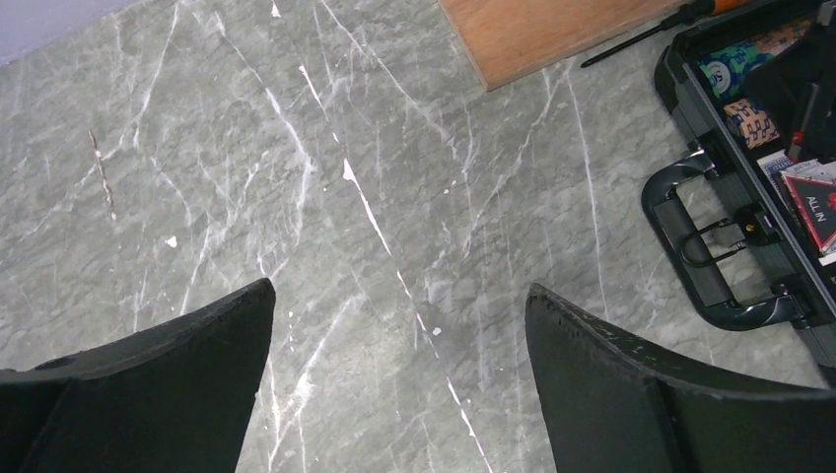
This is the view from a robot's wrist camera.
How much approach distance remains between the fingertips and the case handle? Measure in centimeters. 7.6
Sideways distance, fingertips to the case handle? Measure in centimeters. right 24.5
